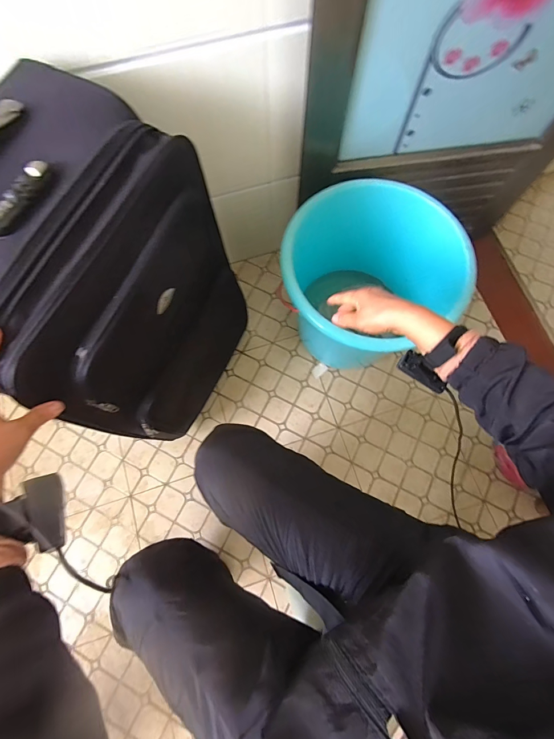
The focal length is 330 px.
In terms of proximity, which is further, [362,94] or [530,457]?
[362,94]

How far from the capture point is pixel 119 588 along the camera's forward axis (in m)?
0.444

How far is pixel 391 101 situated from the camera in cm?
132.0

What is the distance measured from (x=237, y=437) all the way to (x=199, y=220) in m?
0.353

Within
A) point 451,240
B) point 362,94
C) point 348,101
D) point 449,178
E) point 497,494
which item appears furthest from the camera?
point 362,94

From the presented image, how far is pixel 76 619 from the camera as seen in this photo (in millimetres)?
834

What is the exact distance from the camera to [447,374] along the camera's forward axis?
1.342ft

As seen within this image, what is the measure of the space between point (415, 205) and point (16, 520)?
814 mm

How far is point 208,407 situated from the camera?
96.4 centimetres

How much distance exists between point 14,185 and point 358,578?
2.028 ft

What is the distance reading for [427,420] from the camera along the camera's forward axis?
0.944 metres

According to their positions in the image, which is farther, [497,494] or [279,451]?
[497,494]

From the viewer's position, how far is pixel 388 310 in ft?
1.468

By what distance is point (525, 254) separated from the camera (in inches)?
41.37

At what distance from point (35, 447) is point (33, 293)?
0.766 metres

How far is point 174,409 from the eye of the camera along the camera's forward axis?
655 mm

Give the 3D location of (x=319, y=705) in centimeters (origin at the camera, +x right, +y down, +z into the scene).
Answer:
(2.7, 21.6, 21.3)

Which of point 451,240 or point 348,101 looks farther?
point 451,240

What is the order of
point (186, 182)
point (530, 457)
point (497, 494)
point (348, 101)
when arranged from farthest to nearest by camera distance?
point (497, 494) → point (348, 101) → point (186, 182) → point (530, 457)

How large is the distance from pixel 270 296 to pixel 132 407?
0.627m

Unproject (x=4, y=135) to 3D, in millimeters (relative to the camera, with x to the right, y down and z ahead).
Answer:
(-319, -273, 388)

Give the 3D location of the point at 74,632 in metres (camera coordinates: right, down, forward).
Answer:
(-0.502, 0.652, 0.820)

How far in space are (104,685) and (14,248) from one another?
1.003 meters
